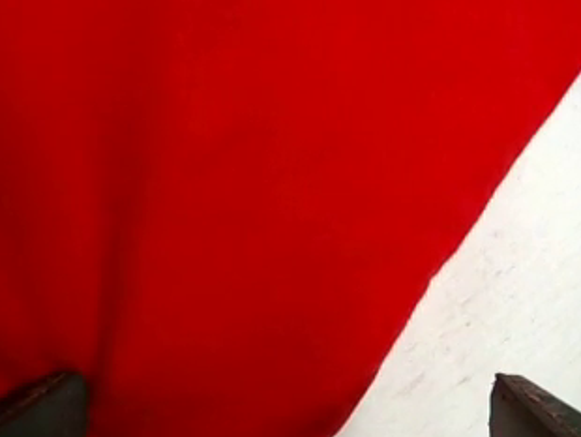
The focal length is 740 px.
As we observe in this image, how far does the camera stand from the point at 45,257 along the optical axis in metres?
0.145

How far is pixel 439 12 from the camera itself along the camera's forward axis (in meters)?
0.206

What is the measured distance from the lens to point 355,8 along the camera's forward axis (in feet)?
0.623

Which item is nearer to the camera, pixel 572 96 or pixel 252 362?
pixel 252 362

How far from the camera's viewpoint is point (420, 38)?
0.666 feet

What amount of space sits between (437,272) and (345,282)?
0.148 feet

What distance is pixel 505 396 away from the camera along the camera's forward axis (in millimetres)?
134

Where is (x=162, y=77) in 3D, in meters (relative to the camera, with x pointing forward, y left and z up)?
(0.156, 0.026, 0.028)

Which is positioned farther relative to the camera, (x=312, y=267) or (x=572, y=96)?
(x=572, y=96)

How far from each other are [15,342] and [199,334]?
0.129 ft

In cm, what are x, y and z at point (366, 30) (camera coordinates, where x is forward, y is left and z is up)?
(19.2, -1.9, 4.7)

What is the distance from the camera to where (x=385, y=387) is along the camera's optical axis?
0.213 metres

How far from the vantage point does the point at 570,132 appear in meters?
0.257

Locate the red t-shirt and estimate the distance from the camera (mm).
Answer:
(135, 132), 153 mm

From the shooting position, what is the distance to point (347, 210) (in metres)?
0.190

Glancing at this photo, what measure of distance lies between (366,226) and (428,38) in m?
0.054

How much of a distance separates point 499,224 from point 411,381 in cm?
6.0
